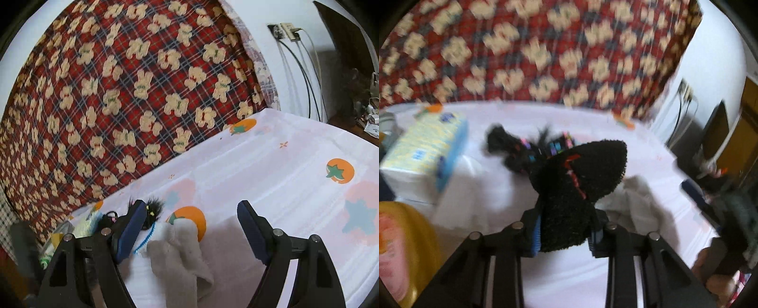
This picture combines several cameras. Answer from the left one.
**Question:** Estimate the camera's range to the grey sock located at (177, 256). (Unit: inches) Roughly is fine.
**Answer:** The camera is 5 in from the grey sock located at (177, 256).

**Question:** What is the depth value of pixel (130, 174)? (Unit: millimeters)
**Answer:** That's 471 mm.

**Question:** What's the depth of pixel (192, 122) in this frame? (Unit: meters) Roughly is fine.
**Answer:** It's about 0.43 m away.

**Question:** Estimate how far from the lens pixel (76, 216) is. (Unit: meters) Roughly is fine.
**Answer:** 0.50 m, roughly.

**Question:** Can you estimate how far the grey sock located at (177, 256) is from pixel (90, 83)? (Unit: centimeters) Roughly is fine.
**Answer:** That's roughly 47 cm.

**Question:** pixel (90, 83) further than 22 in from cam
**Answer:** no

